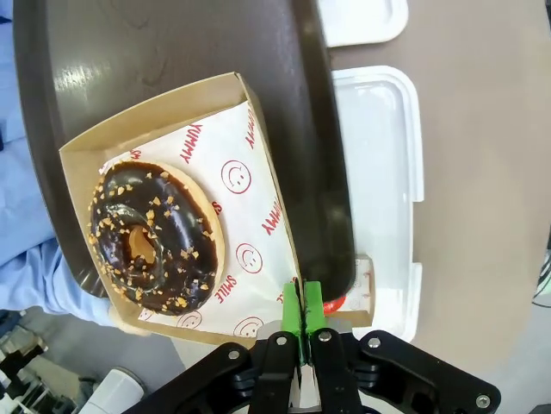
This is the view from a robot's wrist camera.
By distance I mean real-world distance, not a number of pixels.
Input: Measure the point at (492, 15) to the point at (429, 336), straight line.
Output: 56.4 centimeters
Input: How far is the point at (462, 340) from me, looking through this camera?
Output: 50.8 centimeters
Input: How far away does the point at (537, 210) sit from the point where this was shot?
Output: 39.7 centimeters
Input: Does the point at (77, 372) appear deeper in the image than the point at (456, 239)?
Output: yes
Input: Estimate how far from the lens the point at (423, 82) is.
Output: 36.6 centimeters
